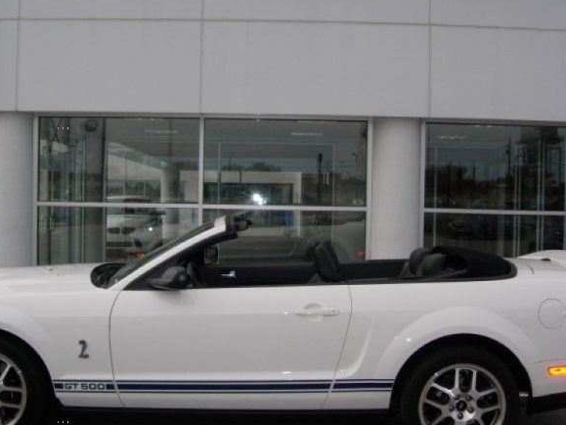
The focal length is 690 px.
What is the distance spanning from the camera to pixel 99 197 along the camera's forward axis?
9.43m

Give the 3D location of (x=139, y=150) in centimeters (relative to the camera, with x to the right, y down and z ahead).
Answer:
(-198, -85, 942)

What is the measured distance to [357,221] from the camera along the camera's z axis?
9458mm

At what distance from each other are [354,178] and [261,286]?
541 centimetres

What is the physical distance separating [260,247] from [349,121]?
226cm

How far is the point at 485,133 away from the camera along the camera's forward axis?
382 inches

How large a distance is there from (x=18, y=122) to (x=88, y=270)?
469 cm

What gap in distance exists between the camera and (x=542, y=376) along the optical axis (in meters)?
4.22

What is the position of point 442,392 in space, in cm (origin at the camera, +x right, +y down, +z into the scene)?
(96, 108, 417)

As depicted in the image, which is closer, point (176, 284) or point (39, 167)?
point (176, 284)

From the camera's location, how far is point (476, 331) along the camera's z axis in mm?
4175

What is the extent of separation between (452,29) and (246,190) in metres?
3.38

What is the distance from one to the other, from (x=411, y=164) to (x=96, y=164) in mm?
4279

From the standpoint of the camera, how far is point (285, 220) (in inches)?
367

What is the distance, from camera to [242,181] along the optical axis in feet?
30.8

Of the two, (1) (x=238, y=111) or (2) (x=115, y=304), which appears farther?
(1) (x=238, y=111)

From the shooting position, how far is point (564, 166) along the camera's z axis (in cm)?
997

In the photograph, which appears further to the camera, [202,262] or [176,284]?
[202,262]

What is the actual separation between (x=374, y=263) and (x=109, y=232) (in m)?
4.90

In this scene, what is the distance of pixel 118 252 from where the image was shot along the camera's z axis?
9441 mm

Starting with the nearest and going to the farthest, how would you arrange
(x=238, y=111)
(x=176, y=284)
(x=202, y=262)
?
(x=176, y=284)
(x=202, y=262)
(x=238, y=111)

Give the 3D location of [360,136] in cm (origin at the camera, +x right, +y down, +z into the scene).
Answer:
(104, -103, 942)

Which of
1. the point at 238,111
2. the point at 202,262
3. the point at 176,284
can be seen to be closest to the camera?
the point at 176,284
